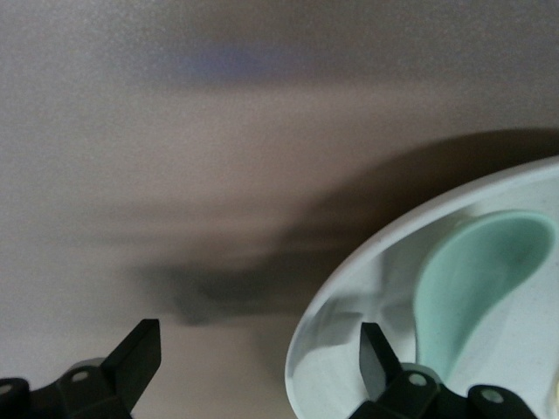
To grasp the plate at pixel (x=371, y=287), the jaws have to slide right.
